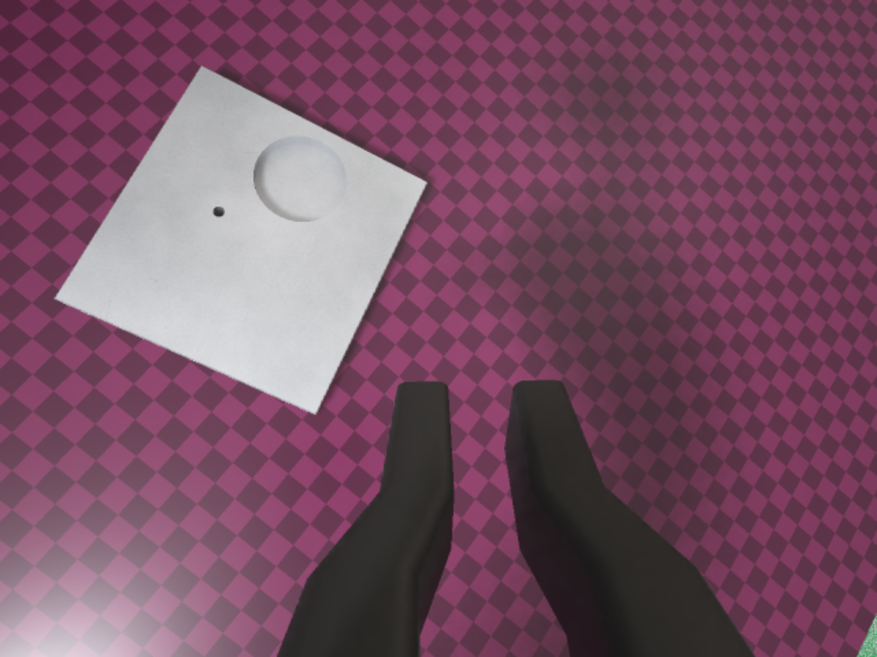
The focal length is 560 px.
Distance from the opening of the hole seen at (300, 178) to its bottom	0.8 cm
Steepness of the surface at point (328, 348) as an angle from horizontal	0°
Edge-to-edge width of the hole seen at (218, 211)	0.5 cm
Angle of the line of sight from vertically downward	16°
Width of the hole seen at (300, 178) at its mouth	4.2 cm
